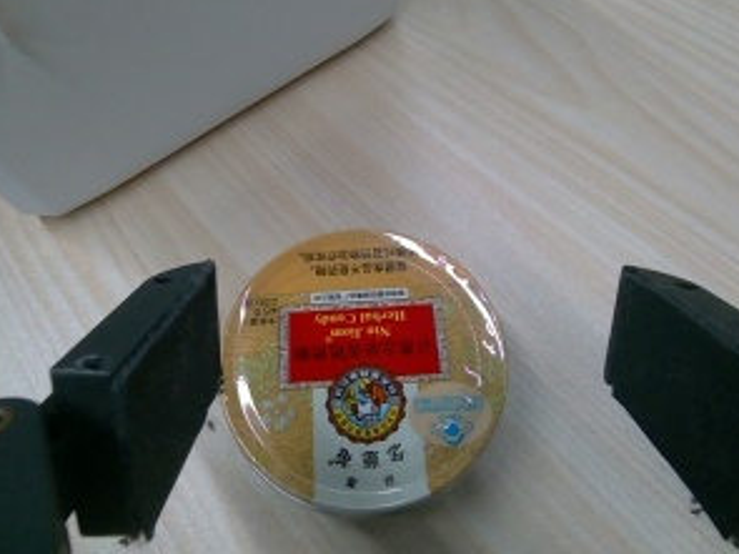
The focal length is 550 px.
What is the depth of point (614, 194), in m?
0.18
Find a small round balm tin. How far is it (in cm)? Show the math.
Pixel: (366, 372)
Opposite edges: (365, 231), (365, 512)
Size in pixels = 512 − 231 = 281 px
Real size ≈ 7.0 cm
Distance from the camera = focal length × real size ÷ size in pixels = 550 × 7.0 ÷ 281 = 13.7 cm
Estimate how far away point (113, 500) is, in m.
0.07
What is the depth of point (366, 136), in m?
0.19
